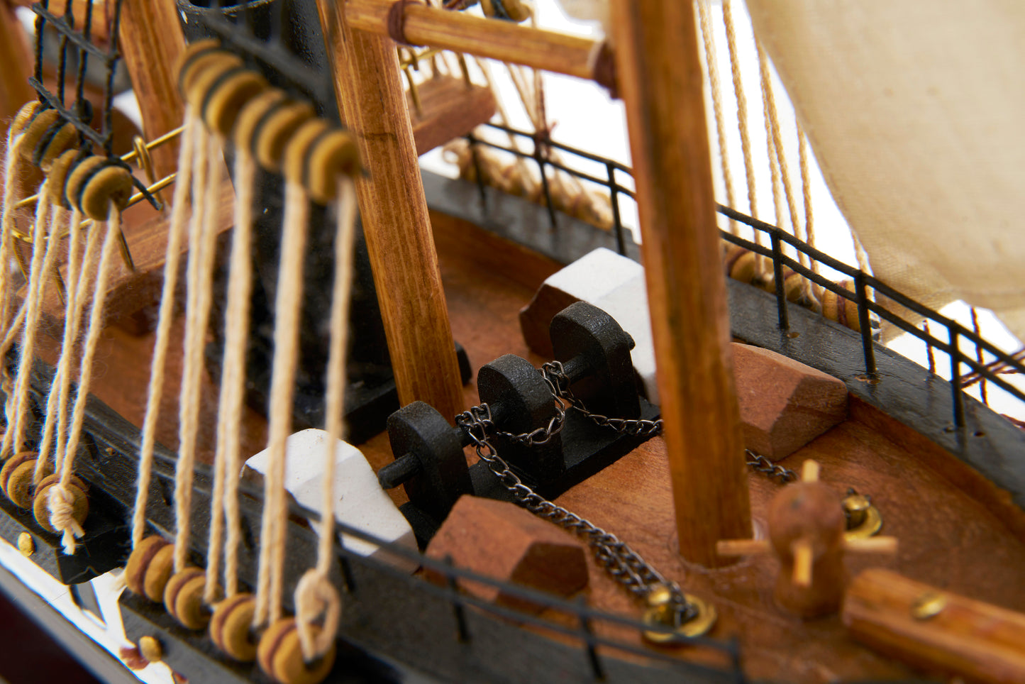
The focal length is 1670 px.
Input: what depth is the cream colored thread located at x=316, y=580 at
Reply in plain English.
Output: Depth: 6.9 inches.
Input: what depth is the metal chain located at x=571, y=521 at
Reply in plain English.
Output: Depth: 8.0 inches.
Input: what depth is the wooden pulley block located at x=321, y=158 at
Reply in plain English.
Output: Depth: 6.3 inches.
